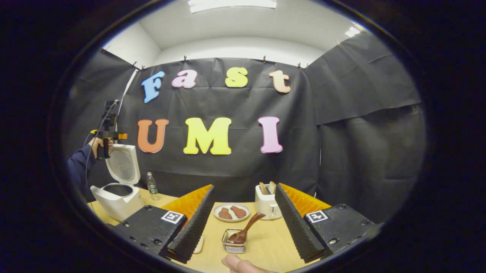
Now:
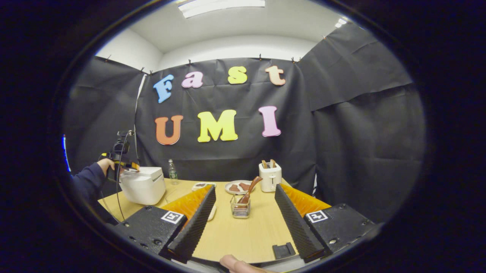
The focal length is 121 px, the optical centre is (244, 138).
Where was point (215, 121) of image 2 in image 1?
[205, 130]
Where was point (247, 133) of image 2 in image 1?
[243, 147]
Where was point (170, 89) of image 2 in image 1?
[159, 88]
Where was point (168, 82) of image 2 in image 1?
[157, 79]
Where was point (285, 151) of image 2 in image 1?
[285, 170]
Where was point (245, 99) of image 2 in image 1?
[243, 107]
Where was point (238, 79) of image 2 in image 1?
[237, 82]
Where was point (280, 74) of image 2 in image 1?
[285, 80]
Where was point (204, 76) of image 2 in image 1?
[198, 75]
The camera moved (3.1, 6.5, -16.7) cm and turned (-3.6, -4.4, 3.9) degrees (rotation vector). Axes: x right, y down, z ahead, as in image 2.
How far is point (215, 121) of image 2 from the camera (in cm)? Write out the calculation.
Match in image 1: (205, 130)
Lens distortion: small
Without the rotation = (205, 130) rotated by (3.6, 4.4, -3.9) degrees = (214, 125)
Disparity in y = 125 − 121 = 4 px, too small to triangulate
Depth by eye ≈ 104.0 cm
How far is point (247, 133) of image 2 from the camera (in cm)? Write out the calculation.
Match in image 1: (243, 147)
Lens distortion: small
Without the rotation = (243, 147) rotated by (3.6, 4.4, -3.9) degrees = (253, 139)
Disparity in x = 253 − 247 = 6 px, too small to triangulate
Depth by eye ≈ 102.2 cm
